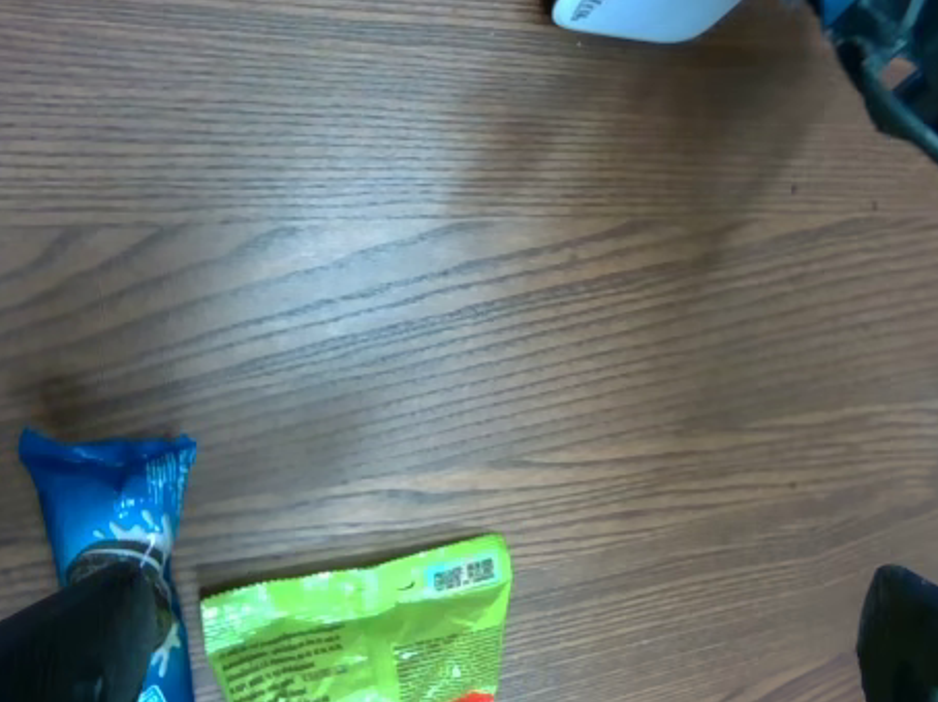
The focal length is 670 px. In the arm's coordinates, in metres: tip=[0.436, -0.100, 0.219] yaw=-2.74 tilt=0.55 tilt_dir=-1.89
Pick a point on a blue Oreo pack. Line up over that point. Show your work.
Blue Oreo pack: at (110, 484)
Where the gripper would land: (308, 415)
Offset right in the picture ≈ -0.075 m
Offset up in the picture ≈ -0.019 m
Picture right, in the arm's axes = (cos(yaw), sin(yaw)) = (cos(-2.74), sin(-2.74)) = (-0.920, -0.391)
Picture up, in the arm's axes = (-sin(yaw), cos(yaw)) = (0.391, -0.920)
Move = offset right × picture right + offset up × picture up = -0.075 × (-0.920, -0.391) + (-0.019) × (0.391, -0.920) = (0.062, 0.047) m
Target = tip + move = (0.436, -0.100) + (0.062, 0.047) = (0.498, -0.053) m
Length of the move = √(0.062² + 0.047²) = 0.078 m
Lined up to begin with (within 0.02 m)? 0.078 ≥ 0.02, so no
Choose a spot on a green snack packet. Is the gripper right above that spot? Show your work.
Green snack packet: at (354, 651)
Where the gripper would land: (308, 415)
Offset right in the picture ≈ 0.017 m
Offset up in the picture ≈ -0.106 m
Picture right, in the arm's axes = (cos(yaw), sin(yaw)) = (cos(-2.74), sin(-2.74)) = (-0.920, -0.391)
Picture up, in the arm's axes = (-sin(yaw), cos(yaw)) = (0.391, -0.920)
Move = offset right × picture right + offset up × picture up = 0.017 × (-0.920, -0.391) + (-0.106) × (0.391, -0.920) = (-0.057, 0.091) m
Target = tip + move = (0.436, -0.100) + (-0.057, 0.091) = (0.379, -0.009) m
Length of the move = √((-0.057)² + 0.091²) = 0.107 m
Lined up (within 0.02 m)? 0.107 ≥ 0.02, so no
